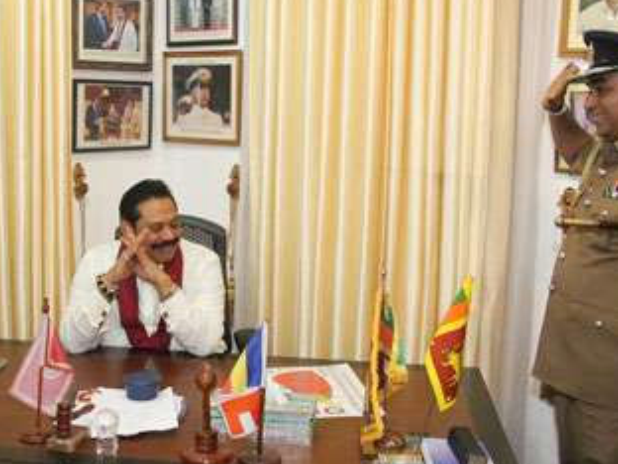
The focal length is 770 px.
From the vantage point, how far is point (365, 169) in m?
3.23

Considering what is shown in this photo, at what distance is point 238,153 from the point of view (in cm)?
383

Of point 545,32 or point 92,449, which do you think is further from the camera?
point 545,32

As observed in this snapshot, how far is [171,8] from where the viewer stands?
3.90 meters

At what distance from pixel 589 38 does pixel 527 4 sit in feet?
2.57

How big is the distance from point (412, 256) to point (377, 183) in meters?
0.34

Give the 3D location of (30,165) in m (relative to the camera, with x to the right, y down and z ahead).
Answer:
(-1.23, -0.29, 3.36)

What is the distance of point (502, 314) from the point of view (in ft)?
10.2

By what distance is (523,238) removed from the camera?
3.08 m

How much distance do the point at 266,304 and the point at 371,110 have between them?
0.97m

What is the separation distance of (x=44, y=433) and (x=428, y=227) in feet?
6.08

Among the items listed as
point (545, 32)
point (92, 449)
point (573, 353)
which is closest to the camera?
point (92, 449)

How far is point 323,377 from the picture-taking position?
87.2 inches

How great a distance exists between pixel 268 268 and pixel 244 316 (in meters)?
0.30

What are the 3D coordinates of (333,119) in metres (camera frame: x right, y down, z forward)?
(0.10, -0.47, 3.26)

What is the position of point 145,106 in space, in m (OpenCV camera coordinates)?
(-0.85, -0.65, 3.98)

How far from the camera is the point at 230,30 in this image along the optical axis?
3.73 meters

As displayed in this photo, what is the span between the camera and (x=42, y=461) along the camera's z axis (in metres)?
1.63

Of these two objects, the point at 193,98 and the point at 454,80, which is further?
the point at 193,98

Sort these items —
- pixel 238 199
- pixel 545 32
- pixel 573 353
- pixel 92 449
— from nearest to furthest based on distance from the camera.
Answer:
pixel 92 449 < pixel 573 353 < pixel 545 32 < pixel 238 199

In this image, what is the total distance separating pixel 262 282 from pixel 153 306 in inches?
35.3

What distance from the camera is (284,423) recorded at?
5.93 feet
